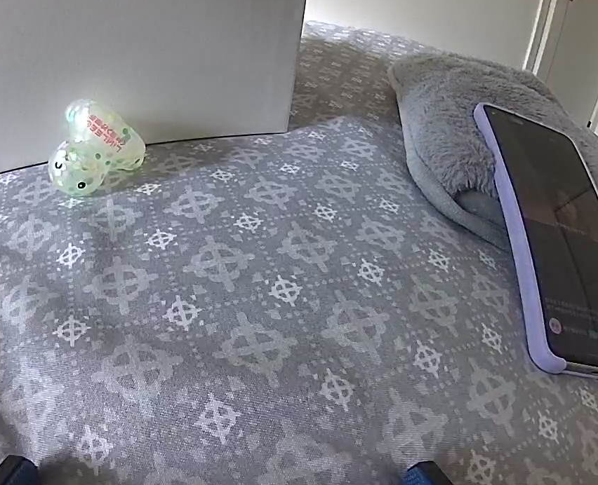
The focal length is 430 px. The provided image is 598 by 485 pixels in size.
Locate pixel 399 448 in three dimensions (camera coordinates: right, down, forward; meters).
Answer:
(0.037, 0.069, 0.135)

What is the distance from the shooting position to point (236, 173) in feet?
0.72

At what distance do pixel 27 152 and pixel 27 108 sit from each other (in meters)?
0.03

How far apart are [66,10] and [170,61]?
0.200ft

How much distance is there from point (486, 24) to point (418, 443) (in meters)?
2.14

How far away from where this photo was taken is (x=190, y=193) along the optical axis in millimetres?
204

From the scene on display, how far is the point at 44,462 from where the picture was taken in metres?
0.11

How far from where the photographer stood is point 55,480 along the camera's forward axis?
0.10 metres

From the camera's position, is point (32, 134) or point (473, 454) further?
point (32, 134)

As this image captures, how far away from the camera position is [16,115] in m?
0.19

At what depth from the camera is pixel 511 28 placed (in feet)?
5.97

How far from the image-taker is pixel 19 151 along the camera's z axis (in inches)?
7.86

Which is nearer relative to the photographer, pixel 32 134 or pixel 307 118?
pixel 32 134

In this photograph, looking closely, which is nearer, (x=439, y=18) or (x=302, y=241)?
(x=302, y=241)

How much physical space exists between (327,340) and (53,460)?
0.11 m

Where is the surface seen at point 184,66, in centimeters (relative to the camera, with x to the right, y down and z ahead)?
(-5.5, -9.6, 21.2)

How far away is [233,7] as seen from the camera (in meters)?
0.20
